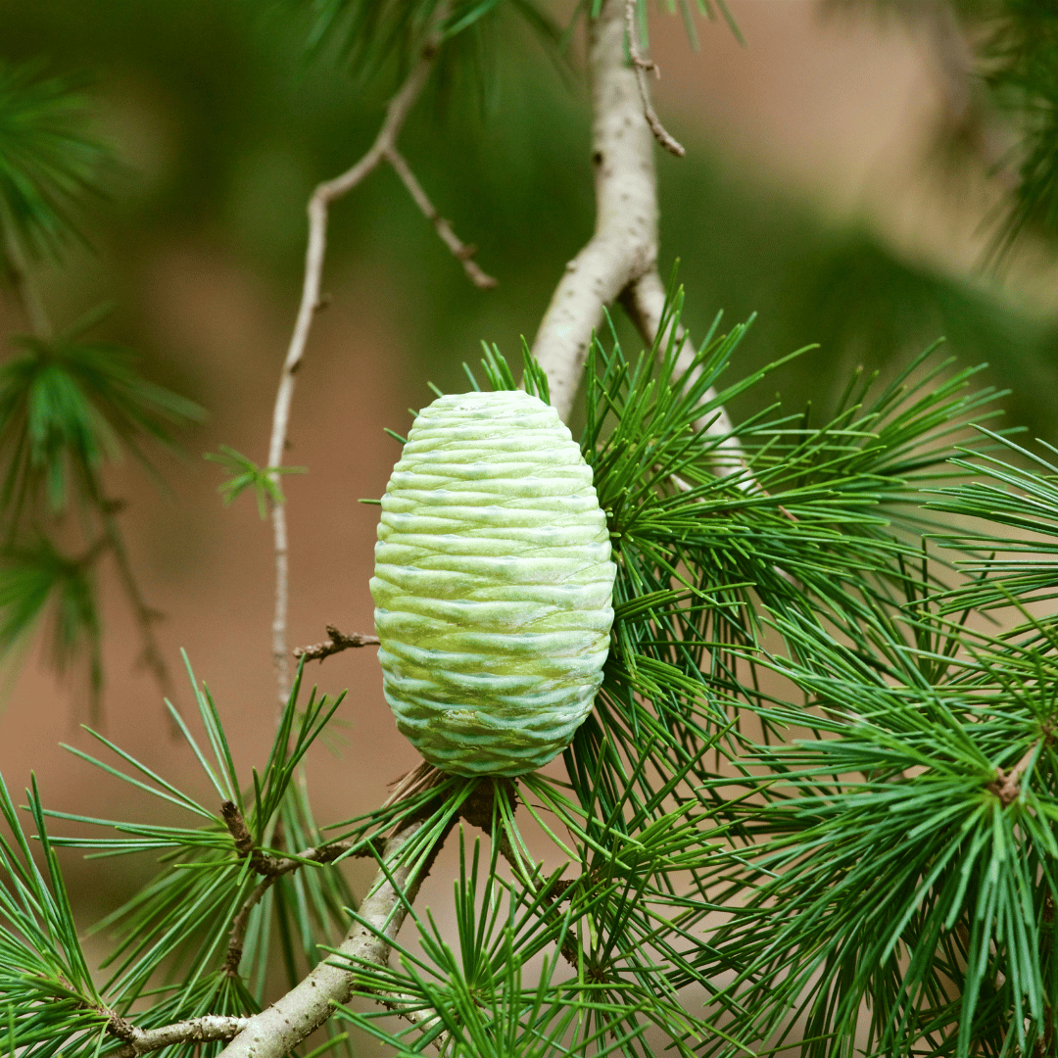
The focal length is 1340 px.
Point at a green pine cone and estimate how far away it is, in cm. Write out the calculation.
Position in the image: (492, 584)
Edge pixels: (492, 394), (492, 775)
Apparent size = 775 - 394 = 381 px
Actual size ≈ 7.5 cm
Depth = focal length · actual size / apparent size = 1340 · 7.5 / 381 = 26.4 cm
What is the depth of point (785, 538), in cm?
30.1
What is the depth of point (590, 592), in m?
0.265
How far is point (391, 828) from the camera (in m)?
0.273
